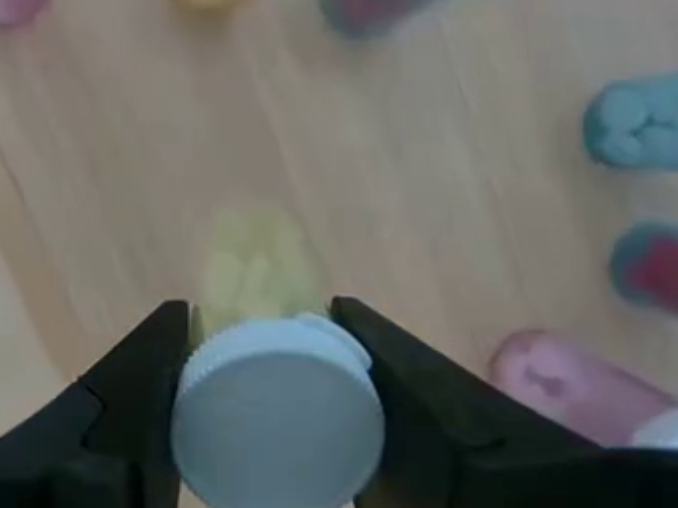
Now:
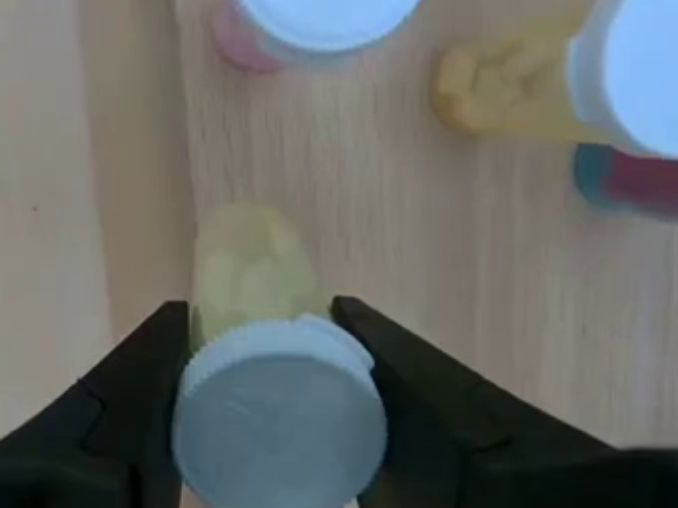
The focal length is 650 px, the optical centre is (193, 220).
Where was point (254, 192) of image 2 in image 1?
[48, 130]
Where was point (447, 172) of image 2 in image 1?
[207, 58]
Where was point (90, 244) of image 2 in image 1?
out of view
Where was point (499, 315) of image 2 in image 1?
[303, 168]
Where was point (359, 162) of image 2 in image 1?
[127, 75]
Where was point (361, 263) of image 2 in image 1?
[162, 162]
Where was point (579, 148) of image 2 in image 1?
out of view
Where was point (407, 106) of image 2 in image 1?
[151, 14]
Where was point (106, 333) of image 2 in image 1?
[19, 309]
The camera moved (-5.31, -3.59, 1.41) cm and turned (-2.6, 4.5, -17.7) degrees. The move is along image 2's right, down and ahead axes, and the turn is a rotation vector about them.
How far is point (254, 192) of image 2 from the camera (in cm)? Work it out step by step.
In image 1: (48, 130)
Lens distortion: small
Without the rotation = (48, 130) rotated by (2.6, -4.5, 17.7) degrees = (33, 49)
Parallax in x = 33 - 254 = -221 px
Pixels from centre = 33 - 193 = -160 px
Depth = (focal length · move right - pixels from centre · move ahead) / parallax = (650 · (-5.31) - (-160) · 1.41) / (-221) = (-3451.5 - (-225.6)) / (-221) = -3225.9 / (-221) = 14.6 cm
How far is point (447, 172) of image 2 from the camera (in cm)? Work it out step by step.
In image 1: (207, 58)
Lens distortion: small
Without the rotation = (207, 58) rotated by (2.6, -4.5, 17.7) degrees = (210, 31)
Parallax in x = 210 - 447 = -237 px
Pixels from centre = 210 - 193 = 17 px
Depth = (focal length · move right - pixels from centre · move ahead) / parallax = (650 · (-5.31) - 17 · 1.41) / (-237) = (-3451.5 - 23.97) / (-237) = -3475.47 / (-237) = 14.7 cm
